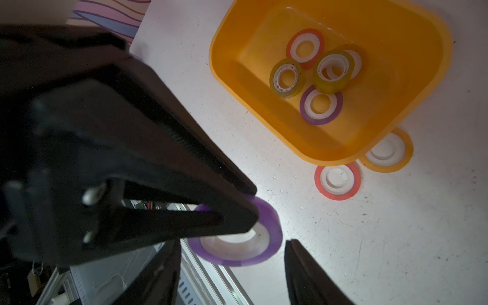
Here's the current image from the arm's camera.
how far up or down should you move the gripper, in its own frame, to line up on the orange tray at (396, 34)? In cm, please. up: 11.1
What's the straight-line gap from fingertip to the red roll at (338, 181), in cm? 19.7
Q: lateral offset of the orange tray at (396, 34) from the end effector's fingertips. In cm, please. right: 16.8
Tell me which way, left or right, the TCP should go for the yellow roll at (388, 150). right
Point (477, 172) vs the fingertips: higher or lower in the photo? Higher
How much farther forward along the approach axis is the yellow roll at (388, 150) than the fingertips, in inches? 5.1
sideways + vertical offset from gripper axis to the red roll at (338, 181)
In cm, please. right: 13.7 and down: 5.1
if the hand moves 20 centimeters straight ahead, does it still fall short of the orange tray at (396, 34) No
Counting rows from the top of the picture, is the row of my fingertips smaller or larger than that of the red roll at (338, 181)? Larger
